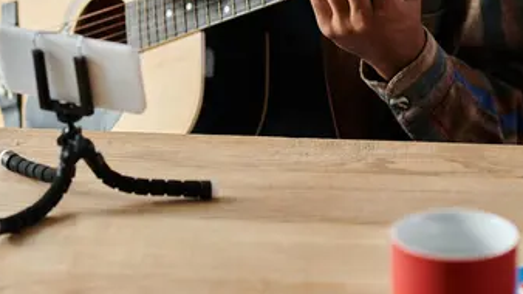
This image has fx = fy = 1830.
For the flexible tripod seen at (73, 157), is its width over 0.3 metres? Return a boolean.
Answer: false
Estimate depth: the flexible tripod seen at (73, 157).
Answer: 1.77 metres
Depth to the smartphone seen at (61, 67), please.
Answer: 1.72 metres
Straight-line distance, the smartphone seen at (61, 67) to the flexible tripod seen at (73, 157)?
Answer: 0.10 metres
